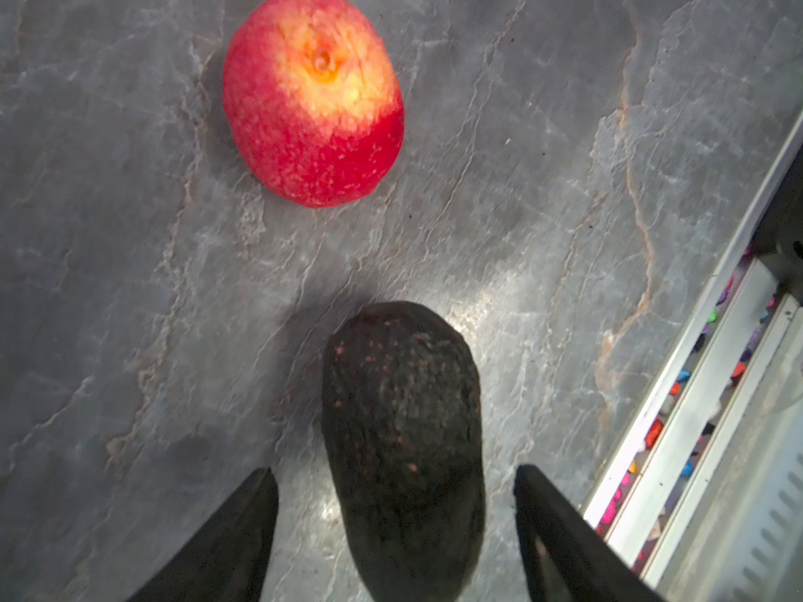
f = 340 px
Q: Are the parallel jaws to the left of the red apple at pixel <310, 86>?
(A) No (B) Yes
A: (A) No
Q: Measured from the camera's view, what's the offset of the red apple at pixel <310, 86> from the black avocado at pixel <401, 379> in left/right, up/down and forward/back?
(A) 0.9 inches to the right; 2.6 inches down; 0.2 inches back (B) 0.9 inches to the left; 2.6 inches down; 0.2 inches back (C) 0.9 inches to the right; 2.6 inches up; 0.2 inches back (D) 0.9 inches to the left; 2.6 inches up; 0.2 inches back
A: (D) 0.9 inches to the left; 2.6 inches up; 0.2 inches back
